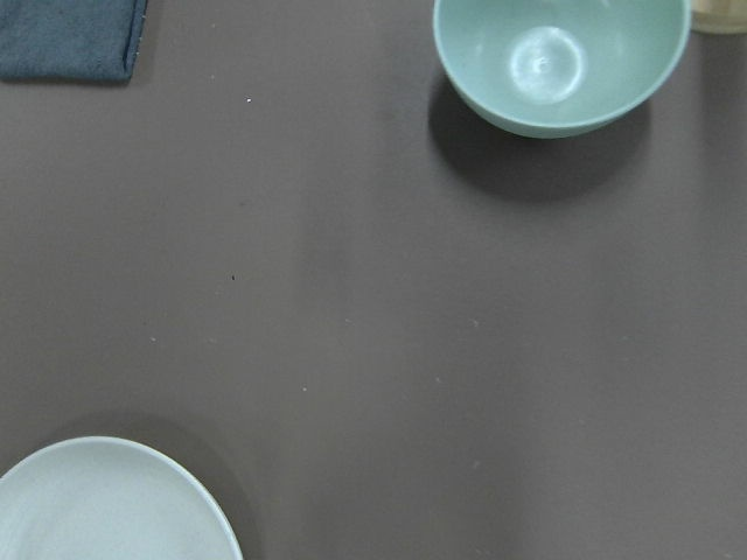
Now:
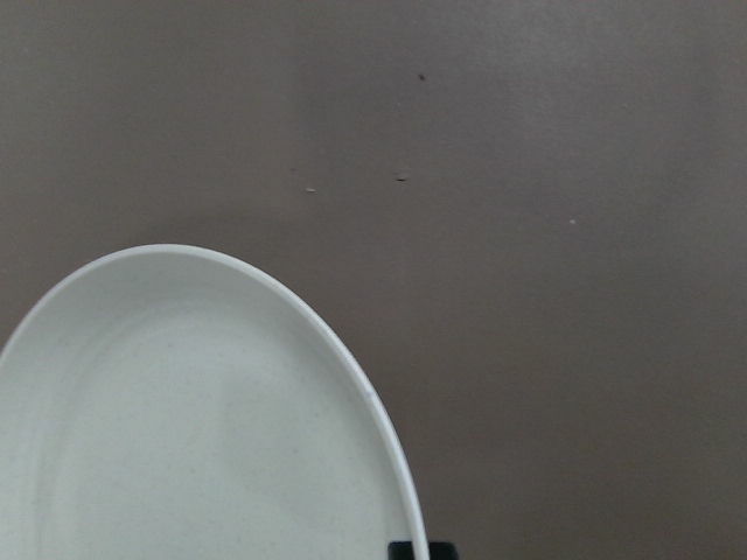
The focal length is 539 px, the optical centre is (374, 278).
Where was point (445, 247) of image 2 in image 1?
[220, 384]
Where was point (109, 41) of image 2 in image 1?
[32, 202]
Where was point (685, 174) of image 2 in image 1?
[365, 362]
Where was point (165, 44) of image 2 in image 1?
[69, 213]
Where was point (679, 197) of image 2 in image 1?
[359, 376]
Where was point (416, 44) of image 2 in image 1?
[225, 247]
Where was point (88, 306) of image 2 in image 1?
out of view
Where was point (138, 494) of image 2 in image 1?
out of view
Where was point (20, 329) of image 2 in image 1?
out of view
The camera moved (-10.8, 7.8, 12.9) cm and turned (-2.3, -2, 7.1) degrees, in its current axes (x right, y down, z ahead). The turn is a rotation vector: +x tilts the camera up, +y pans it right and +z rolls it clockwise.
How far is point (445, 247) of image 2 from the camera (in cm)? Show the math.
Match in image 1: (220, 384)
Lens distortion: small
With the camera's turn undone = (220, 384) rotated by (2.3, 2, -7.1) degrees = (254, 378)
Disparity in x = 254 − 445 = -191 px
Pixels from centre = 254 − 374 = -120 px
Depth = (focal length × move right − pixels from centre × move ahead) / disparity = (539 × (-10.8) − (-120) × 12.9) / (-191) = (-5821.2 − (-1548)) / (-191) = -4273.2 / (-191) = 22.4 cm
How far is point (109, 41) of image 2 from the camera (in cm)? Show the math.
Match in image 1: (32, 202)
Lens distortion: small
With the camera's turn undone = (32, 202) rotated by (2.3, 2, -7.1) degrees = (48, 223)
Disparity in y = 223 − 41 = 182 px
Pixels from centre = 223 − 278 = -55 px
Depth = (focal length × move down − pixels from centre × move ahead) / disparity = (539 × 7.8 − (-55) × 12.9) / 182 = (4204.2 − (-709.5)) / 182 = 4913.7 / 182 = 27.0 cm
